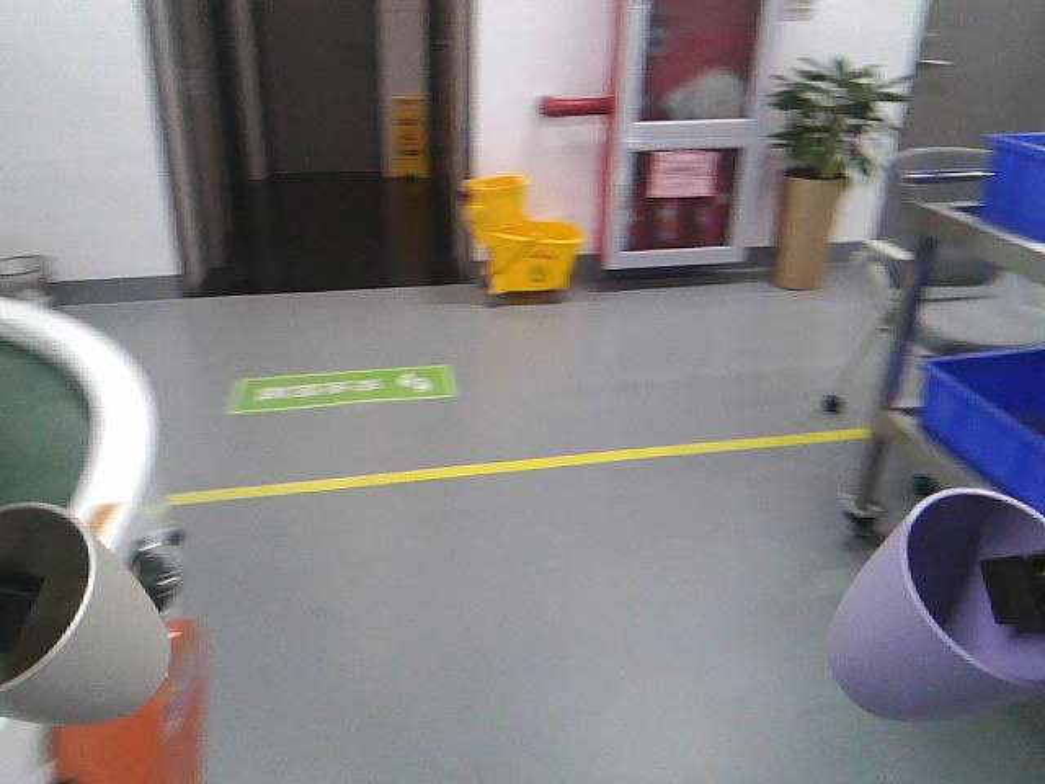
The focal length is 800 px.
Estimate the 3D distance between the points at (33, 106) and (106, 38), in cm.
41.5
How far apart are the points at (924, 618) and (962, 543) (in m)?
0.076
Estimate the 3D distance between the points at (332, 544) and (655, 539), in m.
0.869
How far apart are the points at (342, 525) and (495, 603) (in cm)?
53.7
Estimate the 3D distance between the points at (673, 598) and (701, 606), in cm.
6.9
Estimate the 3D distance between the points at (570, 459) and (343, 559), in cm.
76.3
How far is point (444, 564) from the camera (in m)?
2.037
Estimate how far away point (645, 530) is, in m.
2.160
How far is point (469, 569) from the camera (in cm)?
203.4
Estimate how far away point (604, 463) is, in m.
2.482
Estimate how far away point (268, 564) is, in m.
2.046
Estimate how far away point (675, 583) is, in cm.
197.2
